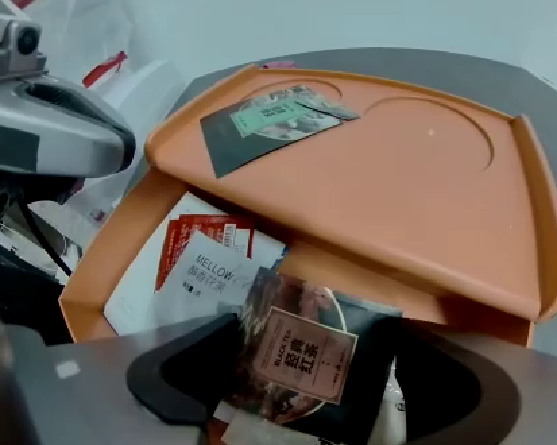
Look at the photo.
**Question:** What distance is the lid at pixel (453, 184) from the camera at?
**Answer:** 6.9 cm.

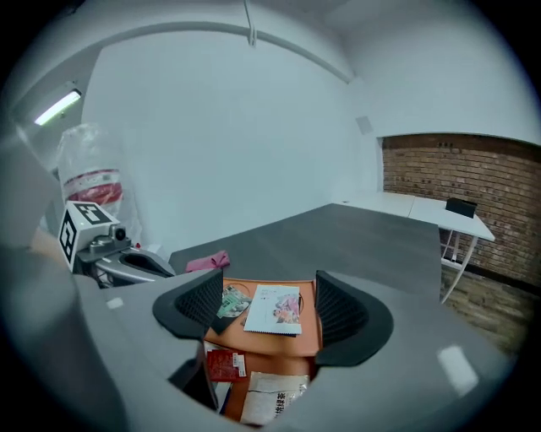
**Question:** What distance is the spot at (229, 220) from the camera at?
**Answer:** 64.2 cm.

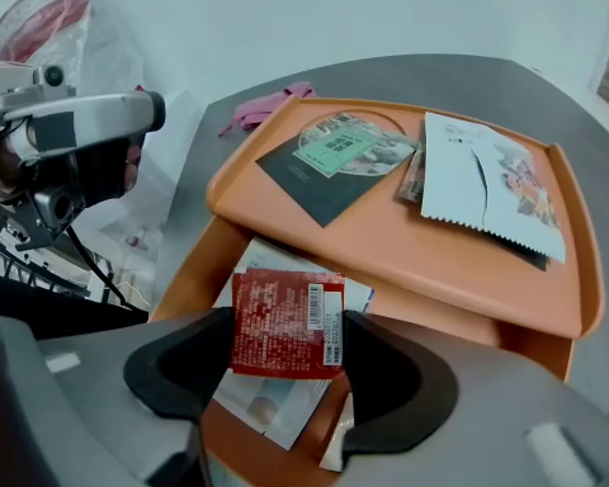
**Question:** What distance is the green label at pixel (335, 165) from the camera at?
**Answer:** 10.7 cm.

